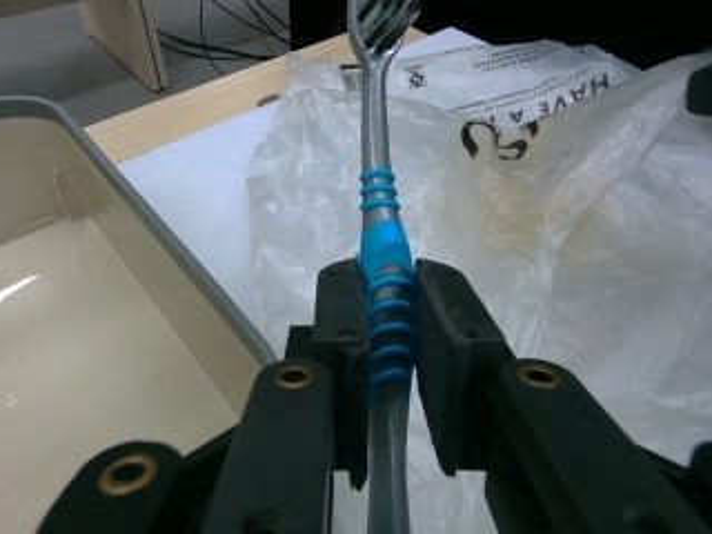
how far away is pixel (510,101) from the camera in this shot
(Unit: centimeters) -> Approximately 42.9 cm.
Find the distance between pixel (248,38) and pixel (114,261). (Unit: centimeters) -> Approximately 178.8 cm.
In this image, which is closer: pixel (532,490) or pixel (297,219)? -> Pixel (532,490).
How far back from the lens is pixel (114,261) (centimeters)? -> Approximately 30.7 cm.
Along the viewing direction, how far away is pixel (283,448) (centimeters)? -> Approximately 5.6 cm.
